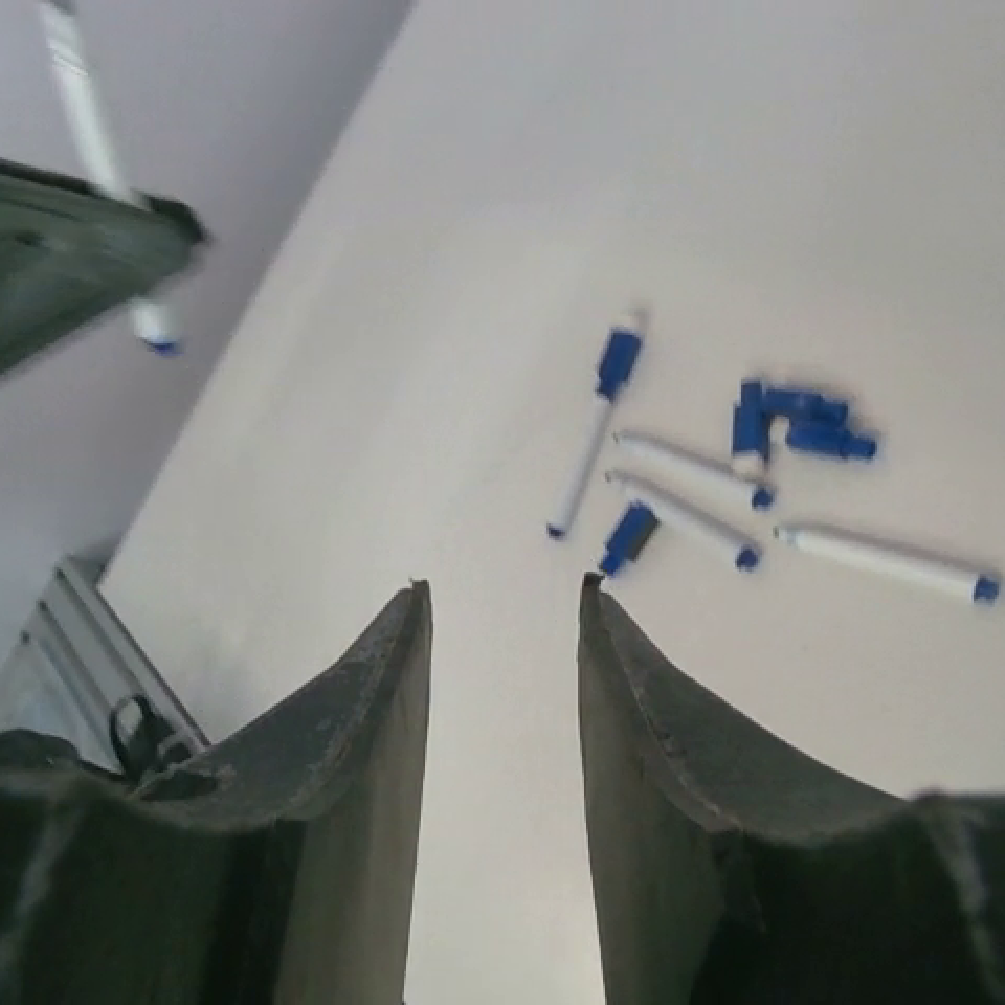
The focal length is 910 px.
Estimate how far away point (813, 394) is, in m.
0.366
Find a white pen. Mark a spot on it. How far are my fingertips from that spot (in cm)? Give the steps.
Where the fingertips would meet: pixel (505, 605), depth ≈ 14.9 cm
White pen: pixel (842, 545), depth ≈ 34.5 cm
Ahead = object depth - fingertip depth = 34.5 - 14.9 = 19.6 cm
Right of the fingertips ≈ 12.7 cm
Down from the fingertips ≈ -0.1 cm
Distance = sqrt(ahead^2 + right^2 + down^2) = sqrt(19.6^2 + 12.7^2 + (-0.1)^2) = 23.4 cm
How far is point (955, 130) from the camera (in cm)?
37.4
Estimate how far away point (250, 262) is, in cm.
72.4
